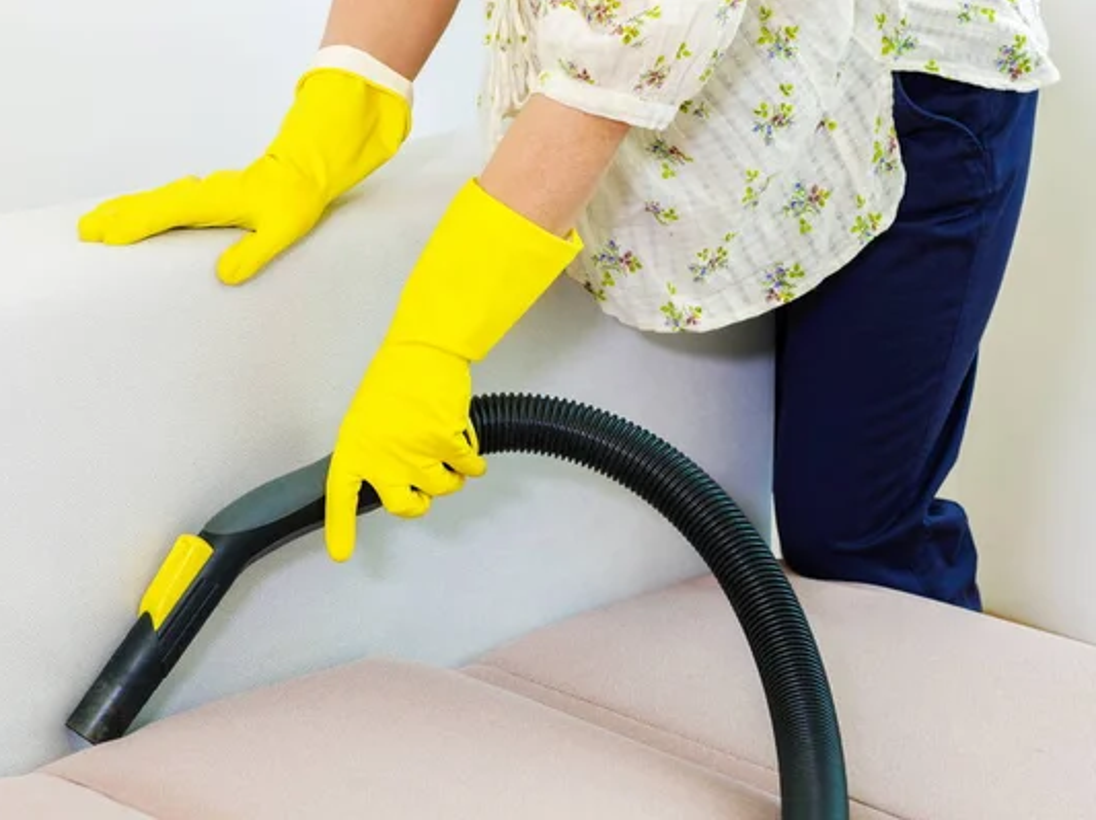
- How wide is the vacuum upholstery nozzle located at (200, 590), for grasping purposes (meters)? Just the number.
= 0.05
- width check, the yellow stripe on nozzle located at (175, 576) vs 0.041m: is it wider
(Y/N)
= N.
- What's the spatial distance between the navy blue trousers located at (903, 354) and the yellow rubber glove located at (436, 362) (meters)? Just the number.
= 0.47
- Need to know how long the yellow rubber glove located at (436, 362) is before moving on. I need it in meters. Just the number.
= 0.29
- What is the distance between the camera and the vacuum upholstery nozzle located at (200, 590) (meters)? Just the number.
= 1.83
